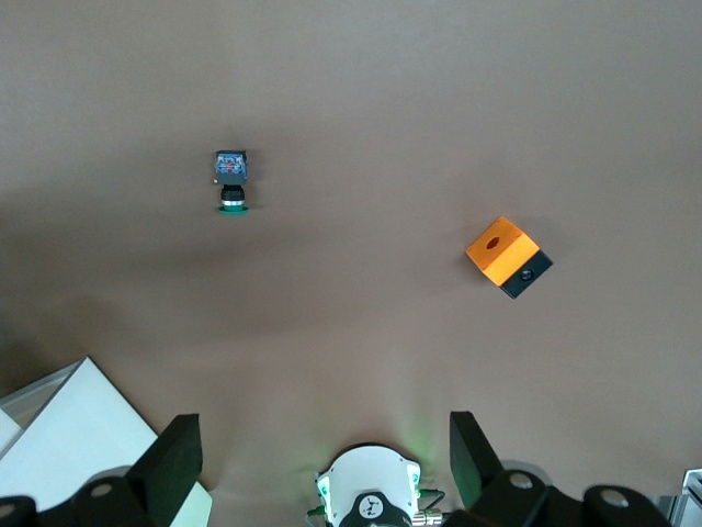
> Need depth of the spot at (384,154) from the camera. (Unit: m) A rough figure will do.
0.55 m
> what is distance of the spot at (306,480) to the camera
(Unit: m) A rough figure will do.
0.78 m
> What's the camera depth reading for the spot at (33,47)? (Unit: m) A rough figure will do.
0.48 m
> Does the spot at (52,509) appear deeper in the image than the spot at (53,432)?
No
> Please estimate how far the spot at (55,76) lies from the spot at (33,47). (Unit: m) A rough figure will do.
0.03 m
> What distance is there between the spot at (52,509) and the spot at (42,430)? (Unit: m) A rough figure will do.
0.53 m
